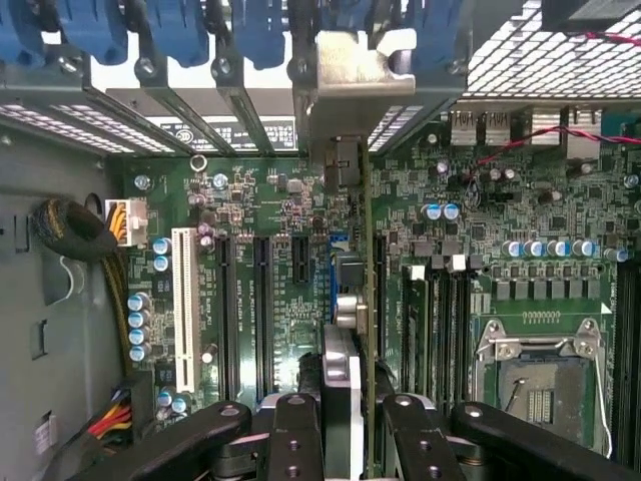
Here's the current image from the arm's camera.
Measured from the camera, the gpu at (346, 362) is 0.123 m away.
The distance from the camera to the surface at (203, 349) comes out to 0.215 m.
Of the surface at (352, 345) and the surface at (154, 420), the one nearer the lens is the surface at (352, 345).
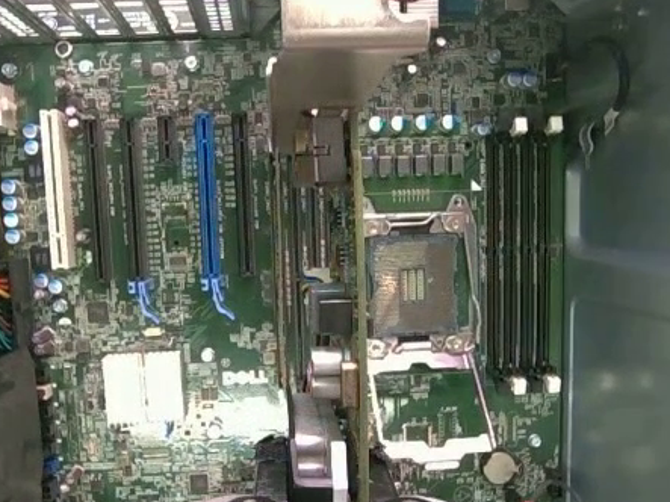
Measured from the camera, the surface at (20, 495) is 0.281 m away.
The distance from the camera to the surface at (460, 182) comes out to 0.351 m.
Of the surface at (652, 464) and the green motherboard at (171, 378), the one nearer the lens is the surface at (652, 464).
